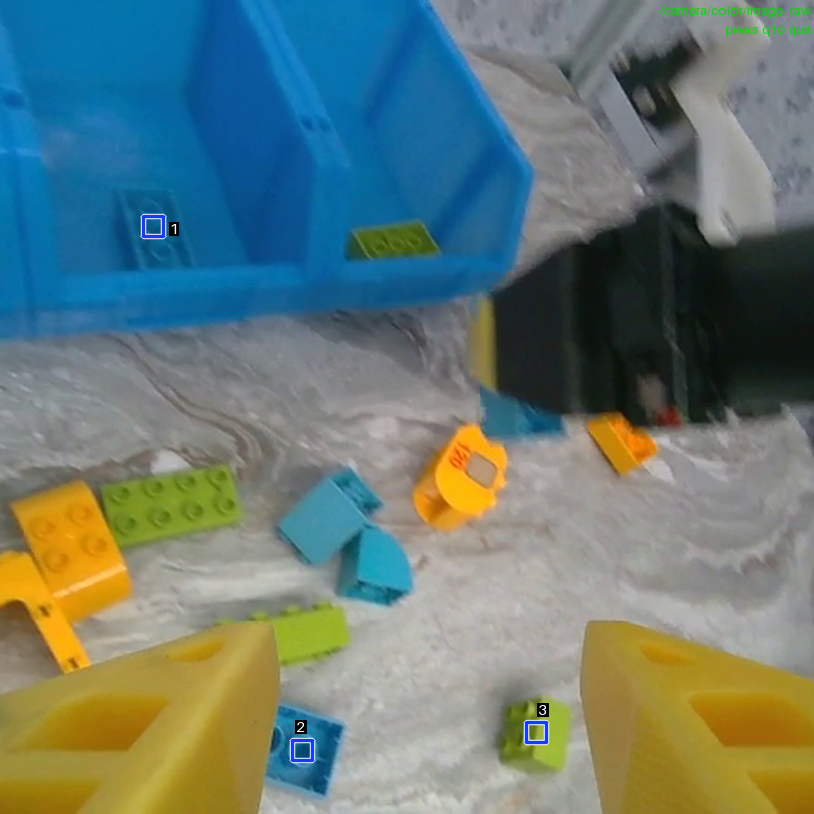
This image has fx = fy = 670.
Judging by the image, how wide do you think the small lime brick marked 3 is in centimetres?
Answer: about 3.7 centimetres
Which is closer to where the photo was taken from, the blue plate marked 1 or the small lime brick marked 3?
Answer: the small lime brick
